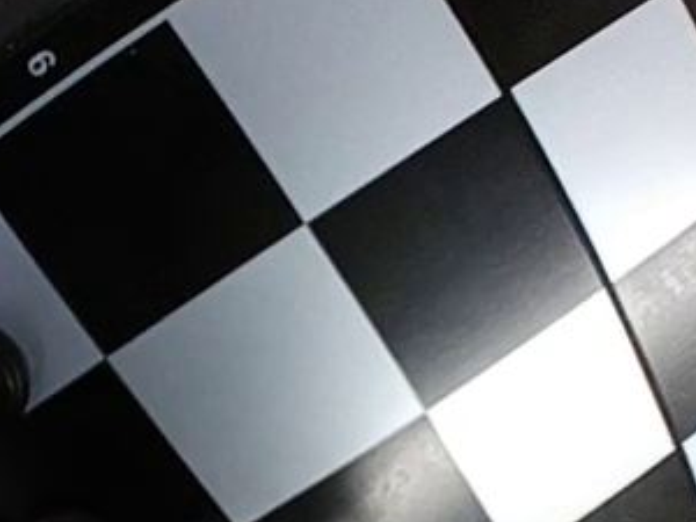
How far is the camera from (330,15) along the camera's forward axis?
0.323ft

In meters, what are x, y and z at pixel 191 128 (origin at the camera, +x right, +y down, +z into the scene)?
(-0.019, -0.017, 0.098)

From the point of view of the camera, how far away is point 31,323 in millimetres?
98

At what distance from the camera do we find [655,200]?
11.1 centimetres

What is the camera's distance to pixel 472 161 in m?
0.10

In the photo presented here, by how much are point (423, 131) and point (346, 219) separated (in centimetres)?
1.5

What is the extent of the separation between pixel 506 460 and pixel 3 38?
0.299 ft

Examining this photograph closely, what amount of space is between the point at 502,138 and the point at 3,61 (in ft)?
0.21

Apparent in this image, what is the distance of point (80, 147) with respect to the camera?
95mm

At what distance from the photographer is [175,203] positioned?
0.325ft

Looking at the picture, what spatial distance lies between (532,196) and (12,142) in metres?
0.07

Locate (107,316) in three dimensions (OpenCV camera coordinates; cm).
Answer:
(-3.1, 0.7, 10.0)

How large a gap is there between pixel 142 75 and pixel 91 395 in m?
0.04

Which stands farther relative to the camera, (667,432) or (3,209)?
(667,432)

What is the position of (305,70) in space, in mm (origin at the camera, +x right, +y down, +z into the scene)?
(-5, -24, 99)

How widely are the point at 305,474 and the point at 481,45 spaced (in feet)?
0.21

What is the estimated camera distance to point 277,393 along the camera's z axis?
106 mm

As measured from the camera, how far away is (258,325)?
104 mm

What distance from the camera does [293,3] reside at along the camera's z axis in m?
0.10

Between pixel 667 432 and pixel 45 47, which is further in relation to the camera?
pixel 667 432
